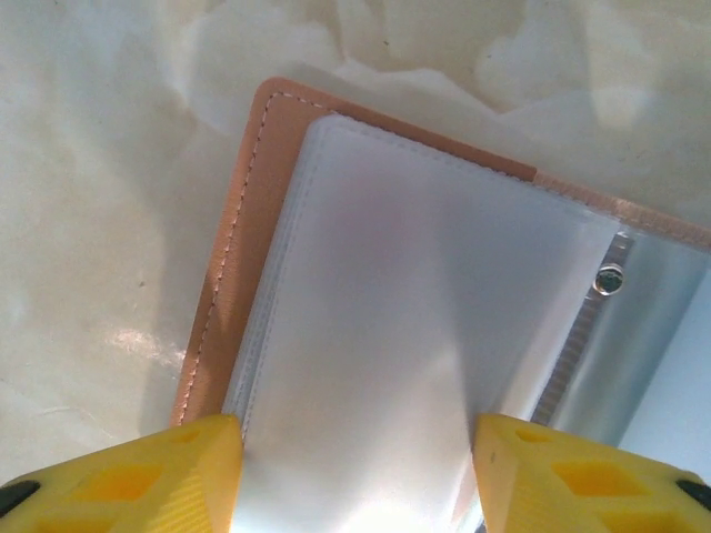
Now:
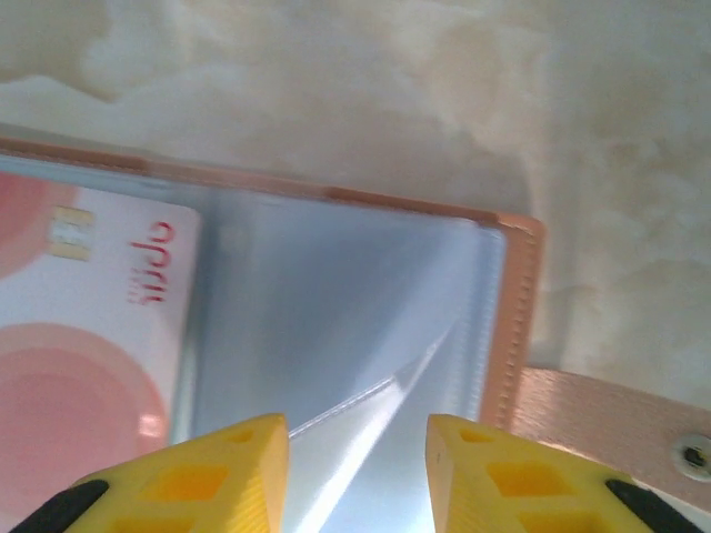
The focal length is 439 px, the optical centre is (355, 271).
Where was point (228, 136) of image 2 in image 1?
[617, 168]
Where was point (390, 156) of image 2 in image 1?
out of view
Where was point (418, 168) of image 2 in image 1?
out of view
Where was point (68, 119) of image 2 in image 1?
[450, 122]
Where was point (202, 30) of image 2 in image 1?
[622, 42]
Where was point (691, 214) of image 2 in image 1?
out of view
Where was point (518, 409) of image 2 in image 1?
out of view
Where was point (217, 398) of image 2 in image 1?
hidden
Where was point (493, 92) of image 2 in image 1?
out of view
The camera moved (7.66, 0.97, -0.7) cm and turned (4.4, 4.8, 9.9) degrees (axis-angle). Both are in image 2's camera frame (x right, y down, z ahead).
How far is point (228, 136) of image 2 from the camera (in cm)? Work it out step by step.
In image 1: (617, 168)
Lens distortion: small
Corrected for the turn = (617, 168) rotated by (-4.4, -4.8, -9.9) degrees = (548, 169)
Disparity in x = 548 − 228 = 320 px
Pixels from centre = 548 − 355 = 193 px
Depth = (focal length × move right − pixels from centre × move ahead) ÷ disparity = (439 × 7.66 − 193 × (-0.7)) ÷ 320 = (3362.74 − (-135.1)) ÷ 320 = 3497.84 ÷ 320 = 10.9 cm
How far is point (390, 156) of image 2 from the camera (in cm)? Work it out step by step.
In image 1: out of view, so can't triangulate
Depth ≈ 11.2 cm
